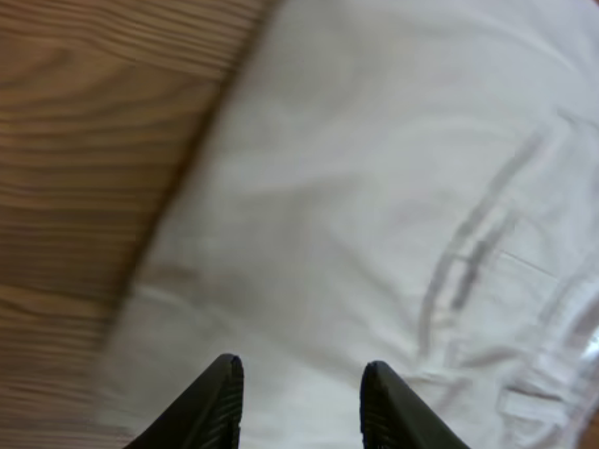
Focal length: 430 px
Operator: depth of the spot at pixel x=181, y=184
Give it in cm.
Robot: 22.4 centimeters.
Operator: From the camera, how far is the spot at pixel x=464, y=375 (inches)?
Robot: 10.6 inches.
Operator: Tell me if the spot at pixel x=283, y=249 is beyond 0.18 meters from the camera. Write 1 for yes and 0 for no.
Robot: 1
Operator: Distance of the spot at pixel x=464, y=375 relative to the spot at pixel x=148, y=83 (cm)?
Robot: 25.2 centimeters.
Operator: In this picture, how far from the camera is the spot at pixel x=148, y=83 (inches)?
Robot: 8.4 inches.
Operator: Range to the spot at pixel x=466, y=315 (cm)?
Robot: 26.3 centimeters.
